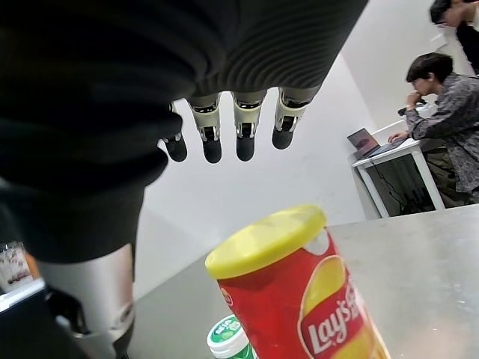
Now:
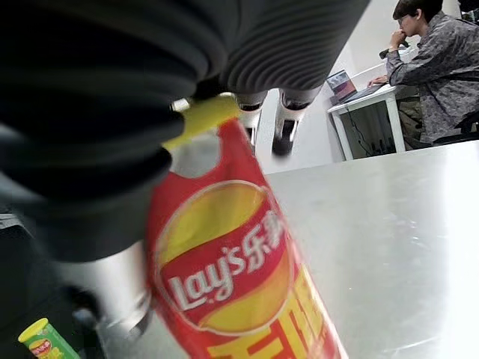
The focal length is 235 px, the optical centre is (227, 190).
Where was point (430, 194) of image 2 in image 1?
[471, 255]
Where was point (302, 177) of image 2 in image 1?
[337, 236]
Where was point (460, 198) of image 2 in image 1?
out of view
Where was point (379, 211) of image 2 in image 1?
[422, 273]
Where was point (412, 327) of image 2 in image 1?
out of view
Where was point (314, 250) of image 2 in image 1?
hidden
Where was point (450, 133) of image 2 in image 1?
out of view
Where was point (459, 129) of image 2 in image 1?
out of view
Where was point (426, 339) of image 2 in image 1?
out of view
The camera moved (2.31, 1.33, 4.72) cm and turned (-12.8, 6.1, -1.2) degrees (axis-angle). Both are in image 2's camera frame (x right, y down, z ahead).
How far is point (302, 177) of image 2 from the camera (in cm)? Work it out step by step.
Match in image 1: (337, 236)
Lens distortion: small
Corrected for the turn = (337, 236) rotated by (12.8, -6.1, 1.2) degrees = (306, 184)
Disparity in y = 184 - 177 = 7 px, too small to triangulate
Depth by eye ~ 57.8 cm
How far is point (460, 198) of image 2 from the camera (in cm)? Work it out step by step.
Match in image 1: out of view, so can't triangulate
Depth by eye ~ 29.3 cm
